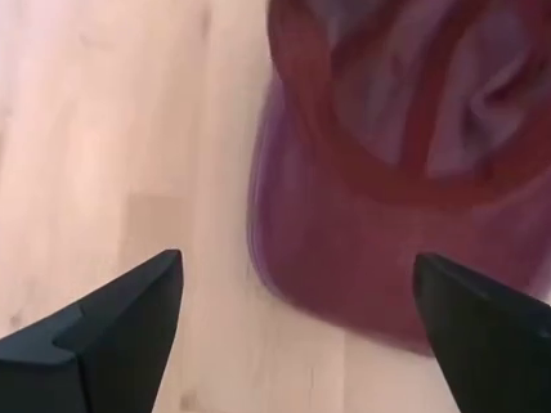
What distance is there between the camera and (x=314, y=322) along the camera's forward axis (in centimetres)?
24.5

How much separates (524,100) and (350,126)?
0.089m

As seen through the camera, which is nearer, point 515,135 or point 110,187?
point 515,135

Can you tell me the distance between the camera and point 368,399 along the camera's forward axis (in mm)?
234

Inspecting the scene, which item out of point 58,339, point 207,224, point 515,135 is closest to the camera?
point 58,339

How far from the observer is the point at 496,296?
0.259ft

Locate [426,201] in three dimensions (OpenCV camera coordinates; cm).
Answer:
(8.4, -0.3, 23.6)

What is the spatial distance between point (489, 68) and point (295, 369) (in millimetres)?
200

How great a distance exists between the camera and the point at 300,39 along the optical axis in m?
0.224

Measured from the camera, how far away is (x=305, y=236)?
236mm

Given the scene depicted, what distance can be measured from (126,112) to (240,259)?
0.129 meters

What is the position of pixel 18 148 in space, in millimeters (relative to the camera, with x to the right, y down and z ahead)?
(-179, -40, 283)

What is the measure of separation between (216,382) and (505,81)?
0.231 meters

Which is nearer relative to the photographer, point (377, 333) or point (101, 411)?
point (101, 411)

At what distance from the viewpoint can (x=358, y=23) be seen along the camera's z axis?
9.25 inches

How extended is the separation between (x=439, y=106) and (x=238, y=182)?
5.01 inches

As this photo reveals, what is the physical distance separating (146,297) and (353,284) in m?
0.176

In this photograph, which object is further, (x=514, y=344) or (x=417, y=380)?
(x=417, y=380)

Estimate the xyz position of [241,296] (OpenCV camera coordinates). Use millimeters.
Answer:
(-21, 54, 251)

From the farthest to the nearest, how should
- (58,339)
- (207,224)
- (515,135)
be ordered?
(207,224) → (515,135) → (58,339)

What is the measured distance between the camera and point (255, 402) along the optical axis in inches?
9.34

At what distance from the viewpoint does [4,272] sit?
263 mm

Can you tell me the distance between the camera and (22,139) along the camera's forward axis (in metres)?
0.284
